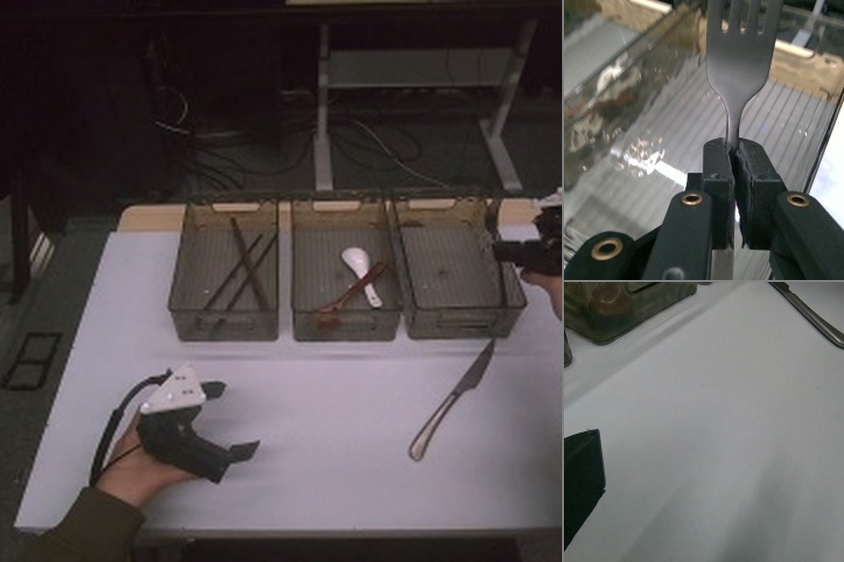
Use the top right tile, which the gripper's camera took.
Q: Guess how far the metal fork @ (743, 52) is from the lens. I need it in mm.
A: Approx. 89 millimetres
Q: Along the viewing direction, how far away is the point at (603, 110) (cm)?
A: Approx. 21.0 centimetres
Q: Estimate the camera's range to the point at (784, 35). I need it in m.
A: Approx. 0.255 metres
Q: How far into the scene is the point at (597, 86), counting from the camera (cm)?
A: Approx. 19.5 centimetres
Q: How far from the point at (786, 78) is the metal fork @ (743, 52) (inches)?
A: Approx. 8.2 inches
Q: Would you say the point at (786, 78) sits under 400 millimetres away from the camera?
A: Yes
